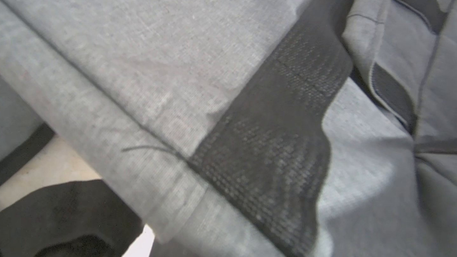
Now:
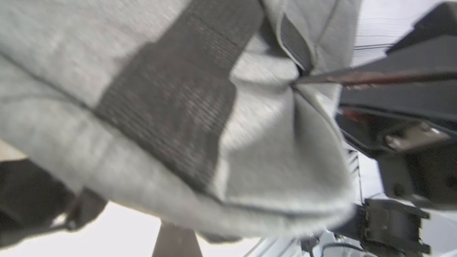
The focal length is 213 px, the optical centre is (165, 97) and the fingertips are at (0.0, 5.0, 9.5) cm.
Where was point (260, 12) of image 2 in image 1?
[348, 59]
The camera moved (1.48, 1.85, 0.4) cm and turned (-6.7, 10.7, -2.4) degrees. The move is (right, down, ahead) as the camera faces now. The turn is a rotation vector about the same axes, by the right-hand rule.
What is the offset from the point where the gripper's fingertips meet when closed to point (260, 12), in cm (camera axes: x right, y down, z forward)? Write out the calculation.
In image 1: (348, 59)
Lens distortion: small, but non-square pixels can throw off triangulation
Depth ~ 10.6 cm
Right of the camera ~ 4.7 cm
Down from the camera ~ -4.0 cm
From the fingertips = (right, down, depth) - fingertips = (4.7, -4.0, 10.6) - (0.0, 5.0, 9.5) = (4.7, -9.0, 1.1) cm
Would closing now pinch that exact spot? no
